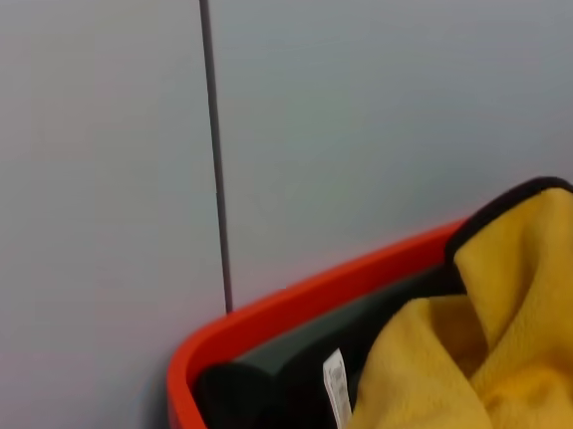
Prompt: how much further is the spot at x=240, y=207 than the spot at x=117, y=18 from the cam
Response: 2.9 inches

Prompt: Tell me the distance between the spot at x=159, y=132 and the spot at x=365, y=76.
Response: 5.2 inches

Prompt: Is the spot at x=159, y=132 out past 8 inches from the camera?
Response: yes

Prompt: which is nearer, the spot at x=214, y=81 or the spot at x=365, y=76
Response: the spot at x=214, y=81

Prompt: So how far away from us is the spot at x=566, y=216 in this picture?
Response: 12.4 inches

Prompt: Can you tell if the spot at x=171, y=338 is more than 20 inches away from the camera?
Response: no

